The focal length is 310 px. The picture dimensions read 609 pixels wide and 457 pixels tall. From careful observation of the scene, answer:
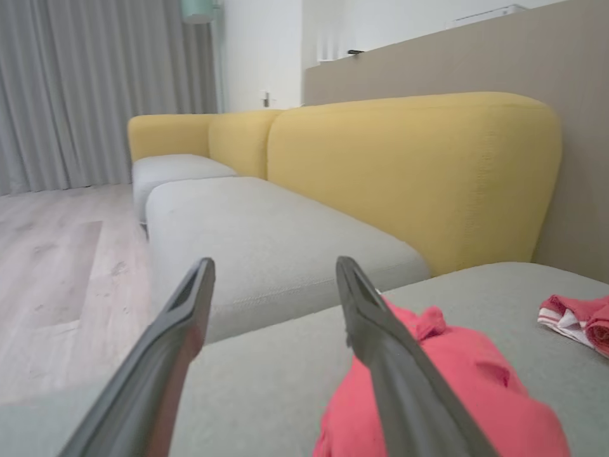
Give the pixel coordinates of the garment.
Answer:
(457, 381)

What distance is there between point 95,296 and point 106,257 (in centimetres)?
37.6

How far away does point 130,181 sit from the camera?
3056 mm

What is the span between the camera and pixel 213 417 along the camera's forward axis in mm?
247

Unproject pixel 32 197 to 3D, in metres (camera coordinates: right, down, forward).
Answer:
(-2.356, -0.280, 2.434)

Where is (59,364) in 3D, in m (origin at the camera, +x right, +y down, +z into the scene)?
(-0.664, 0.368, 0.750)

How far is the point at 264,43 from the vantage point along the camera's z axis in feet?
6.869

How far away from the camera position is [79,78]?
2.633 metres

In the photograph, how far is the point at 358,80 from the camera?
1.394m

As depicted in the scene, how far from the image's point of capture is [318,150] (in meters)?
1.157

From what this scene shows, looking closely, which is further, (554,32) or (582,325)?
(554,32)

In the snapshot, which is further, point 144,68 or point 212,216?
point 144,68

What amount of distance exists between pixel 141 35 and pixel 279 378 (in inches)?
138.28

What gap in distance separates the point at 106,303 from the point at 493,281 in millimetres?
1142

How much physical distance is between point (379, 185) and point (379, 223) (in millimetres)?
106

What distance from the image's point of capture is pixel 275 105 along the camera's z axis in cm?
207.8

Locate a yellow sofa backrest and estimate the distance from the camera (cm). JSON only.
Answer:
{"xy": [413, 172], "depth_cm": 78.8}

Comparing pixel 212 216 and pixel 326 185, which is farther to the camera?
pixel 326 185

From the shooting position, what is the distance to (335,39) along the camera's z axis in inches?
69.96
